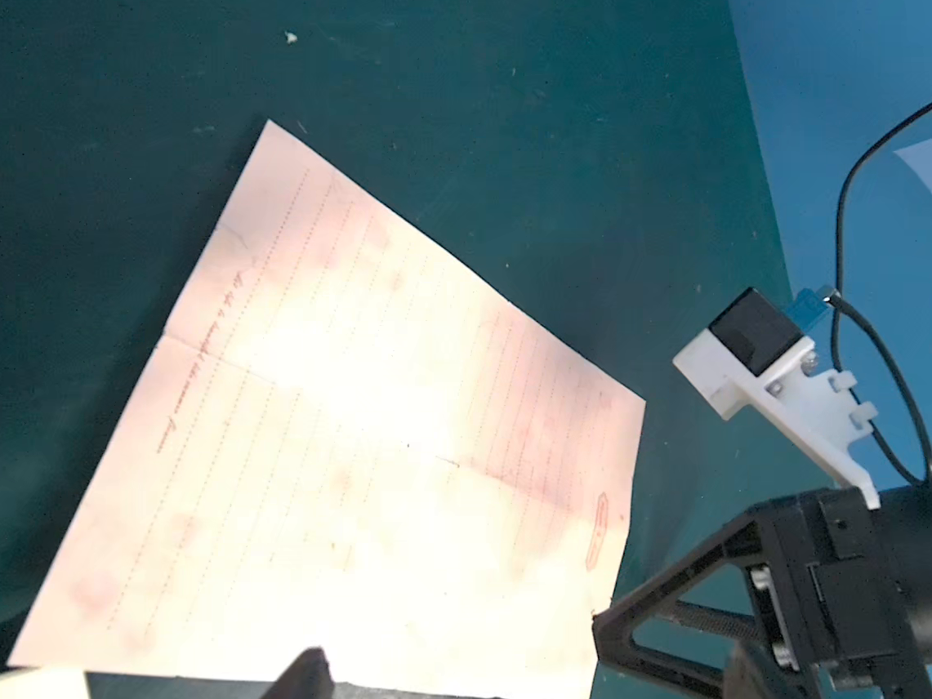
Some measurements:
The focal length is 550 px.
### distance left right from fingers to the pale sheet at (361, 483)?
Left 5.4cm.

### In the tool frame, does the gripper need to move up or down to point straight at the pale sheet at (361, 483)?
Down.

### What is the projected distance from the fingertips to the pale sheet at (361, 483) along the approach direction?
7.7cm.

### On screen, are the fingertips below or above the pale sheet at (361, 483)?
Below.

